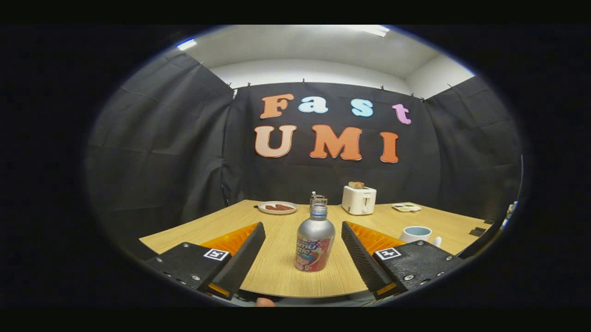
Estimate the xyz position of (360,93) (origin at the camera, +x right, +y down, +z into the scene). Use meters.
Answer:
(0.453, -0.657, 0.899)

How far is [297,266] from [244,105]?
117.1 cm

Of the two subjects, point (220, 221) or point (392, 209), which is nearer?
point (220, 221)

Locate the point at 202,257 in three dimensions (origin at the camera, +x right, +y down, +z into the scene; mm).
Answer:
(-57, 58, 61)

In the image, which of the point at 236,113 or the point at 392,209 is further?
the point at 236,113

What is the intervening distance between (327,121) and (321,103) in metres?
0.17

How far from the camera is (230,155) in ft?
3.29

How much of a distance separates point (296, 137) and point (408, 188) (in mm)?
882

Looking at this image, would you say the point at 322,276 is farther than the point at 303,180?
No

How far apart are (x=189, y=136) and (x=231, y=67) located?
1.14 metres

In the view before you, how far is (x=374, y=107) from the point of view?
0.89 meters

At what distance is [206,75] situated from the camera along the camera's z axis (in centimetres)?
68.1

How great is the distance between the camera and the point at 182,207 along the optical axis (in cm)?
72.1

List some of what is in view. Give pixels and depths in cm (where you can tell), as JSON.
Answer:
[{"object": "table", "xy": [277, 272], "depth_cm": 23.9}, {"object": "white cup", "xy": [416, 234]}]

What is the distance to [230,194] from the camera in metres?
1.02

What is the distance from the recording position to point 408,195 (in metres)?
0.84

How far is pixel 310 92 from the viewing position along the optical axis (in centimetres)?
94.7

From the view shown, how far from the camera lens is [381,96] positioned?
87.5 cm
